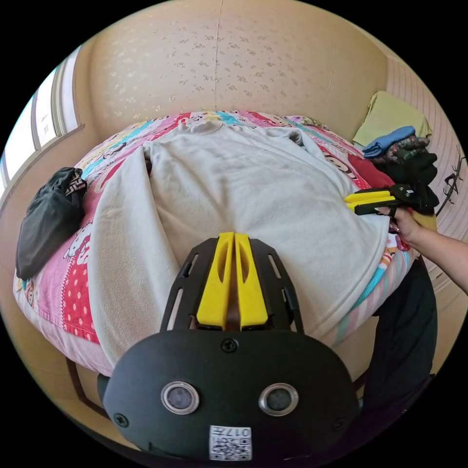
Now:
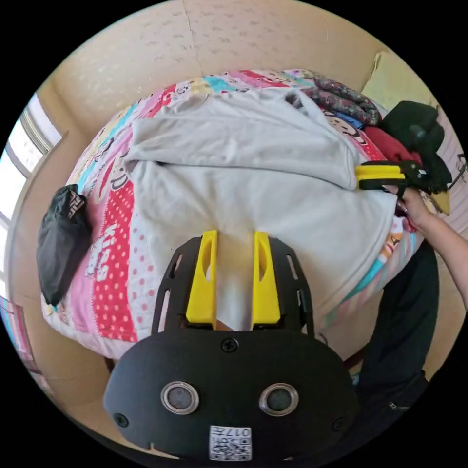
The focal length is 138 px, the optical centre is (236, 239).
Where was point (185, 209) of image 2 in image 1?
[193, 207]
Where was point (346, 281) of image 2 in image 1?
[355, 286]
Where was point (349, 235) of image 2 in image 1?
[351, 245]
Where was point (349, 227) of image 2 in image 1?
[350, 239]
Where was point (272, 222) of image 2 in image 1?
[281, 228]
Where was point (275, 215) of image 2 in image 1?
[283, 223]
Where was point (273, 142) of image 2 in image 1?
[278, 168]
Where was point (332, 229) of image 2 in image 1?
[336, 239]
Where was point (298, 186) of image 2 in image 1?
[302, 203]
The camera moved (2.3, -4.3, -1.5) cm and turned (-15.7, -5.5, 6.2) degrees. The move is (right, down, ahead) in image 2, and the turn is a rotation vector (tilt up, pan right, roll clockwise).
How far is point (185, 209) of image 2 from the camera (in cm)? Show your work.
Match in image 1: (193, 207)
Lens distortion: small
With the camera's turn undone = (193, 207) rotated by (15.7, 5.5, -6.2) degrees = (198, 170)
Shift in y = 170 − 209 = -39 px
Pixels from centre = 170 − 239 = -69 px
Depth = (focal length × move down − pixels from centre × move ahead) ÷ shift = (138 × (-4.3) − (-69) × (-1.5)) ÷ (-39) = (-593.4 − 103.5) ÷ (-39) = -696.9 ÷ (-39) = 17.9 cm
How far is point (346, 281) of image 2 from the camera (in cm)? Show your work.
Match in image 1: (355, 286)
Lens distortion: too large to triangulate
Depth by eye ≈ 13.0 cm
